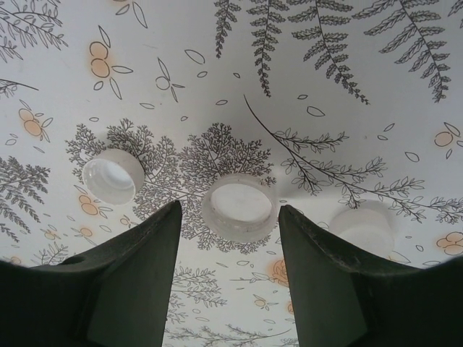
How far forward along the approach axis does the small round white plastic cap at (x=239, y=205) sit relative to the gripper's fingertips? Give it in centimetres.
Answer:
About 0.9 centimetres along the axis.
